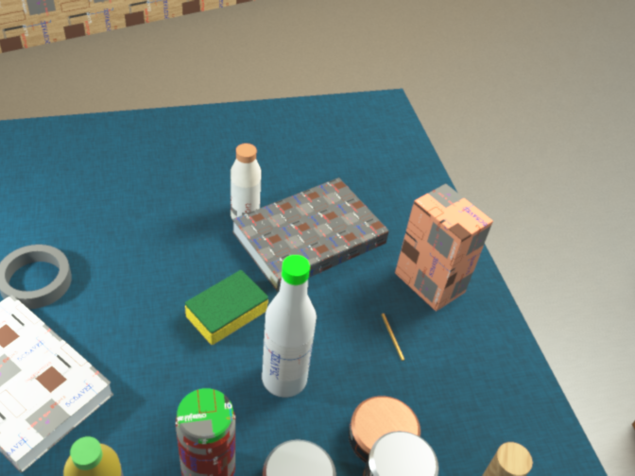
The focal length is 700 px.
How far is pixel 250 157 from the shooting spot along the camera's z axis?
1028 mm

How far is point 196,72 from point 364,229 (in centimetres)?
189.7

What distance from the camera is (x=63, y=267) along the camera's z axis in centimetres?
99.6

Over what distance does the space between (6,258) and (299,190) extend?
0.47m

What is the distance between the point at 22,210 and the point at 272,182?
0.41 metres

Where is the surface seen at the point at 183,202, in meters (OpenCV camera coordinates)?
(-0.219, -0.058, 1.140)

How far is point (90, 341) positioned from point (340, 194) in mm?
454

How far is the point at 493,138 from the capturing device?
2.66m

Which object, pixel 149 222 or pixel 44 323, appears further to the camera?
pixel 149 222

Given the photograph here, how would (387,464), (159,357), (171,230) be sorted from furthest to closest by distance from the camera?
(171,230) > (159,357) > (387,464)

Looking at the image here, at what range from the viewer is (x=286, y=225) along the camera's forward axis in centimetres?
108.6

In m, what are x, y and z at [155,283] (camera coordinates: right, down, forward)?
(-0.238, 0.067, 1.022)

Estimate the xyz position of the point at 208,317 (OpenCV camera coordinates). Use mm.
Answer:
(-149, 109, 950)

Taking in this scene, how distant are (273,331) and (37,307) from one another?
1.235 feet

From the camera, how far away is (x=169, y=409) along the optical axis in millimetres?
887

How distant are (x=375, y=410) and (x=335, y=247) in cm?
27.7

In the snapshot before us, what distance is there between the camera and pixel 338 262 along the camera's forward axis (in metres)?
1.07

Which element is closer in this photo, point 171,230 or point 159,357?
point 159,357

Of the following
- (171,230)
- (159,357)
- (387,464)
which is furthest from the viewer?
(171,230)

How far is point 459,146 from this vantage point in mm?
2604

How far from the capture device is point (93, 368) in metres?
0.88

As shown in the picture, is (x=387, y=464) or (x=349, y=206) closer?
(x=387, y=464)

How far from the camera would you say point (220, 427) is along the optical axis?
0.73 m
